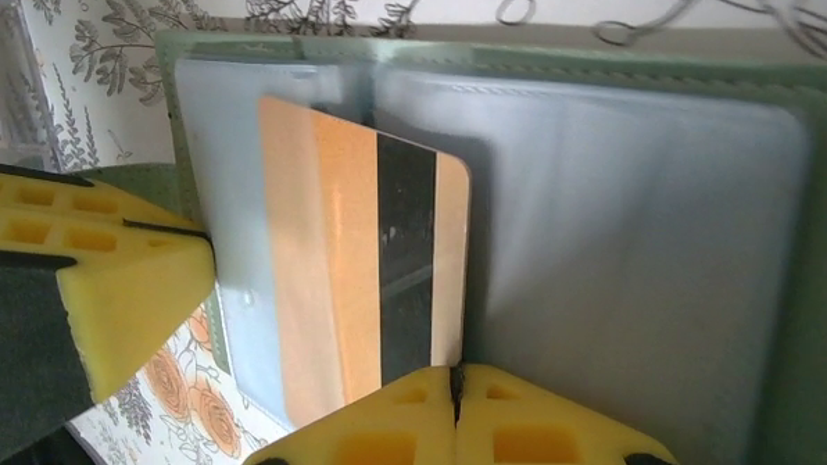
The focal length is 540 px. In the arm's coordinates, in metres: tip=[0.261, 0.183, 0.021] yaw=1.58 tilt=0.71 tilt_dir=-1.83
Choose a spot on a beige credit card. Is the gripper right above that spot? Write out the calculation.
Beige credit card: pixel (347, 256)
Spot straight below the gripper: (489, 366)
Error right in the picture ≈ -0.032 m
Error up in the picture ≈ 0.017 m
Picture right, in the arm's axes = (cos(yaw), sin(yaw)) = (cos(1.58), sin(1.58)) = (-0.009, 1.000)
Picture up, in the arm's axes = (-sin(yaw), cos(yaw)) = (-1.000, -0.009)
Move = error right × picture right + error up × picture up = -0.032 × (-0.009, 1.000) + 0.017 × (-1.000, -0.009) = (-0.017, -0.032) m
Target = tip + move = (0.261, 0.183) + (-0.017, -0.032) = (0.244, 0.151) m
Distance to move = √((-0.017)² + (-0.032)²) = 0.036 m
Lined up (within 0.02 m)? 0.036 ≥ 0.02, so no
